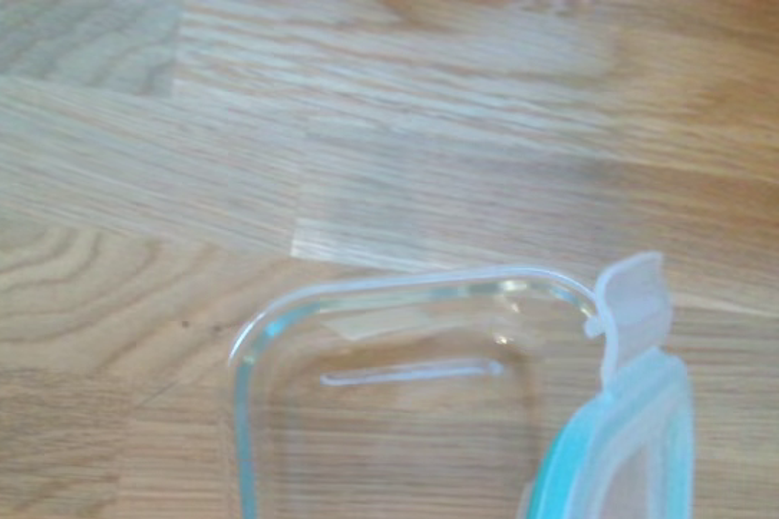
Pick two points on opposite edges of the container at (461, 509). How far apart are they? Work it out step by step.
Real span ≈ 17.1 cm
Opposite edges: (230, 470), (690, 470)
Apparent span = 690 - 230 = 460 px
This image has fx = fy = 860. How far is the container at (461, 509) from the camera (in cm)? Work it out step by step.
Depth = focal length × real span / apparent span = 860 × 17.1 / 460 = 32.0 cm
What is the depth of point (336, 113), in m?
0.319
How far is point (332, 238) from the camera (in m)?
0.317
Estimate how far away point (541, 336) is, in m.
0.321
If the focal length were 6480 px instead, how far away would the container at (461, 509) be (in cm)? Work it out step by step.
Depth = focal length × real span / apparent span = 6480 × 17.1 / 460 = 240.9 cm
